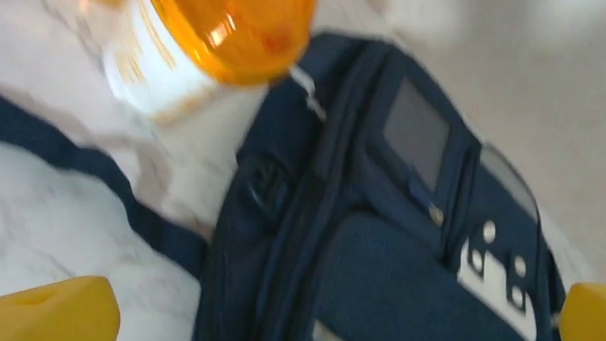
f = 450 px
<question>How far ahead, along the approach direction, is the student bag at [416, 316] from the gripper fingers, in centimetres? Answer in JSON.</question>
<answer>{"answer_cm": 13.7}</answer>
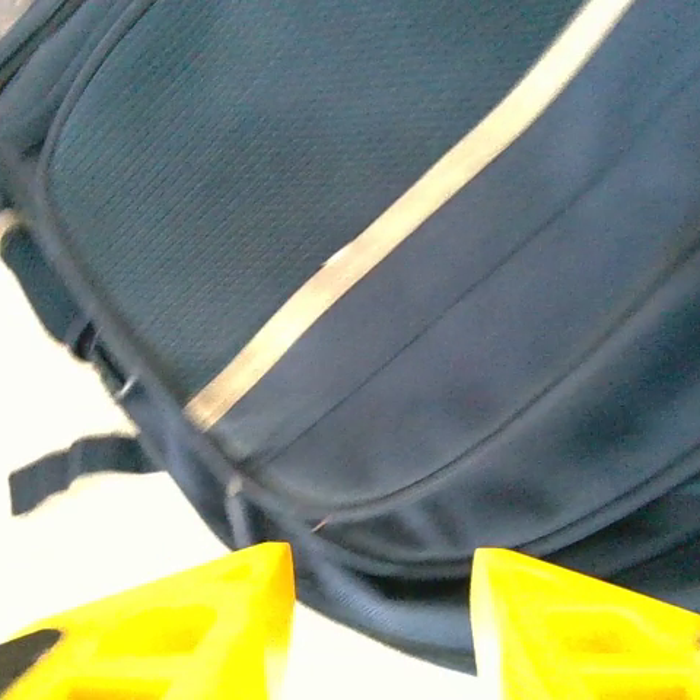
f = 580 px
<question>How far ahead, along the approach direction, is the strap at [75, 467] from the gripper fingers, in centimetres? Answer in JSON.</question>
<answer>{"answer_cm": 17.9}</answer>
